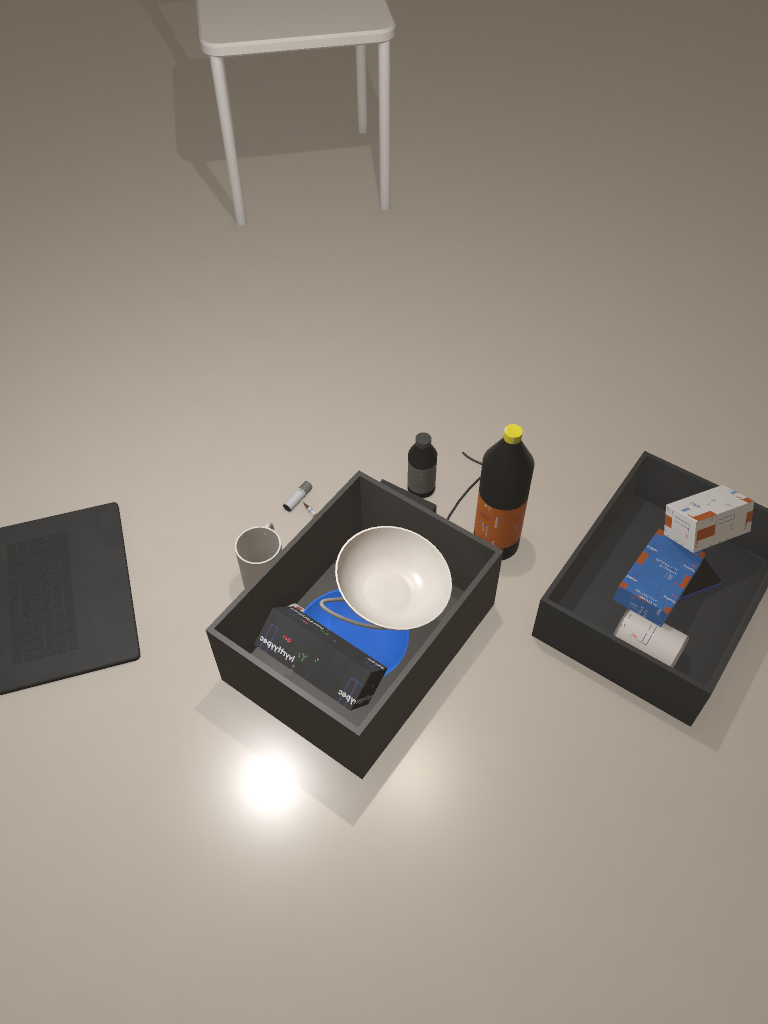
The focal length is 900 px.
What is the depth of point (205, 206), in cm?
237.4
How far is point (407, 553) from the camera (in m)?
1.520
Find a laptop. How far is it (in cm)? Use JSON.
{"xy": [64, 598], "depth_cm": 162.1}
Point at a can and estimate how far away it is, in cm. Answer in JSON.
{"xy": [652, 637], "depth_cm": 149.5}
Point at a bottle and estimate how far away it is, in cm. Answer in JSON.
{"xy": [504, 491], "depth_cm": 151.6}
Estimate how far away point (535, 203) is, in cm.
237.3
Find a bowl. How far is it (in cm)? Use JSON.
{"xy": [393, 578], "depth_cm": 150.8}
